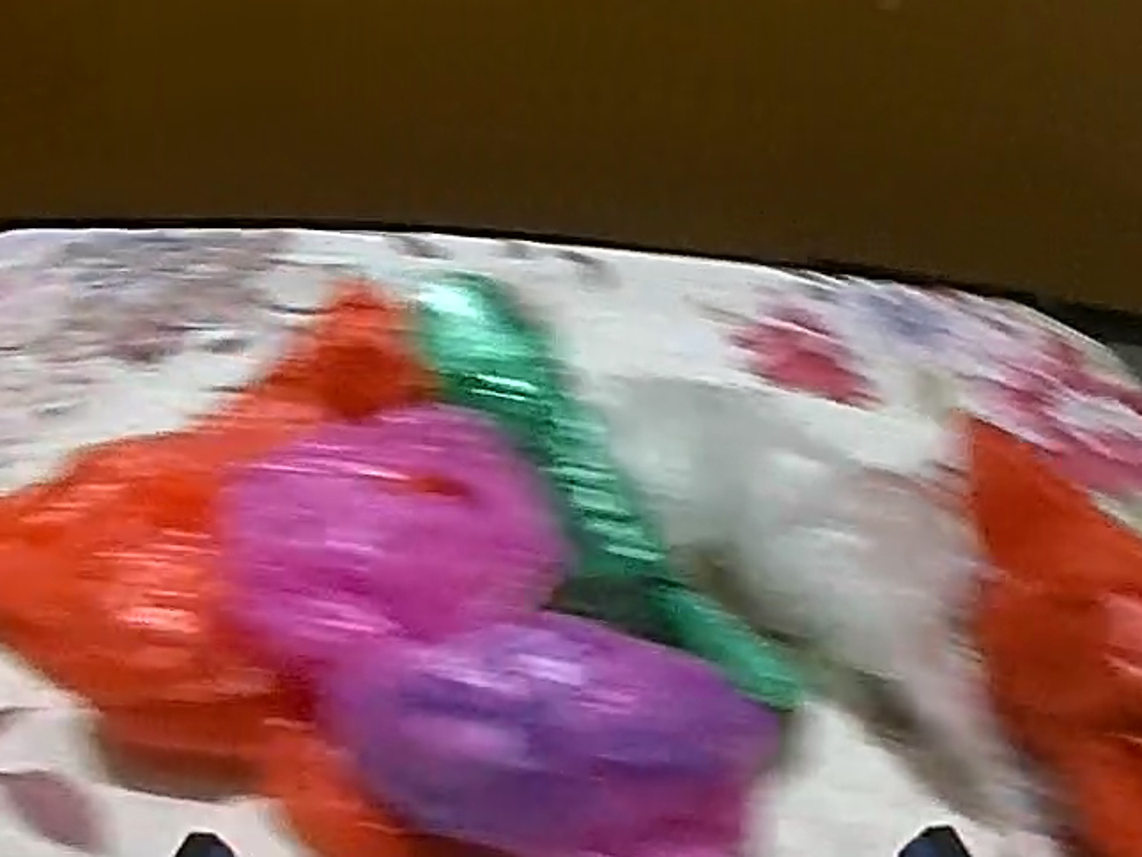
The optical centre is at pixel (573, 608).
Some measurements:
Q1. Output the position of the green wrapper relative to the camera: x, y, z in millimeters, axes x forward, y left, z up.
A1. (246, -2, 25)

